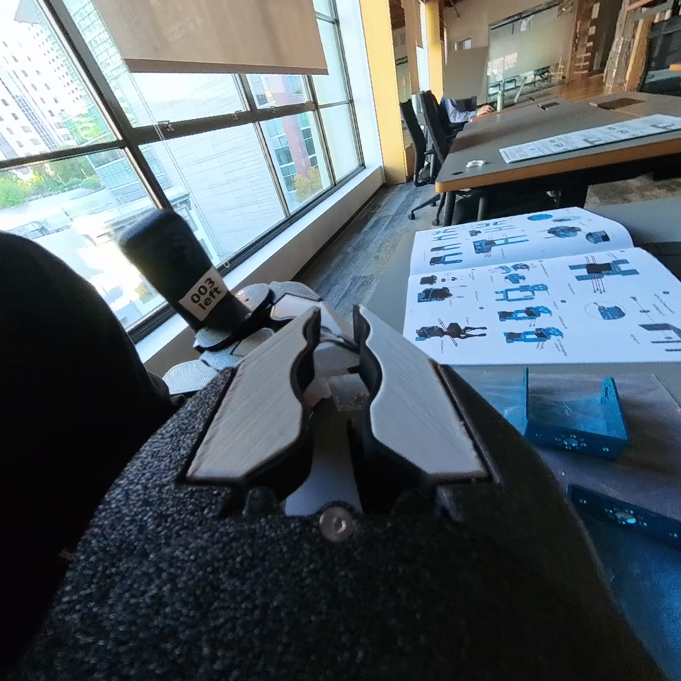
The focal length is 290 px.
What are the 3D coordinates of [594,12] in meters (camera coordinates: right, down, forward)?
(3.947, -5.119, 4.484)

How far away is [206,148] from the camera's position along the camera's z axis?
2.006m

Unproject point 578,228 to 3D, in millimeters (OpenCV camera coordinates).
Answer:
(351, -166, 430)

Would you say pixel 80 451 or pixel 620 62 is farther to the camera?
pixel 620 62

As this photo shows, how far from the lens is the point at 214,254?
2.122m

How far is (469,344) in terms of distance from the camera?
1.056 feet

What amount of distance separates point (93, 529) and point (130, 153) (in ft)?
6.798

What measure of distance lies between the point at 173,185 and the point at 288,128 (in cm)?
161.0

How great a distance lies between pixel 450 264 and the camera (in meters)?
0.463

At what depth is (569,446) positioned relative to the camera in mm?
208

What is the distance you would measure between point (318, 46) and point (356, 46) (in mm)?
1355

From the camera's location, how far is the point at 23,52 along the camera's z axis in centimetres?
120.2

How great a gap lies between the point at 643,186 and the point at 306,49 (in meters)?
3.047

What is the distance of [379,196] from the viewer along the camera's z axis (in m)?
4.206

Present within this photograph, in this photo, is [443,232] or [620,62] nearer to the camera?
[443,232]

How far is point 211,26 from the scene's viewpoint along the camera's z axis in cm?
170.1

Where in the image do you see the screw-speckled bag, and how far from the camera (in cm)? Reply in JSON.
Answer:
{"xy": [348, 398], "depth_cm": 21.1}

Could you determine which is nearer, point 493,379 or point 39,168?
point 493,379
